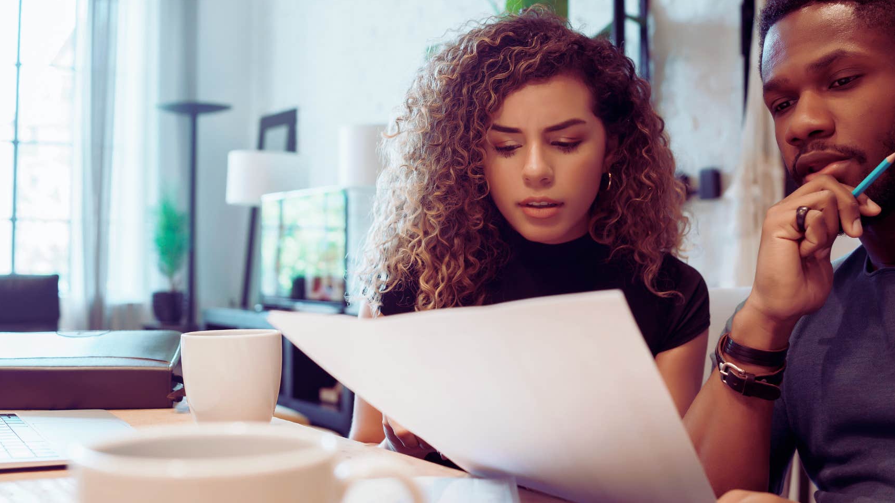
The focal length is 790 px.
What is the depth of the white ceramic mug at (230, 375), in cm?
74.0
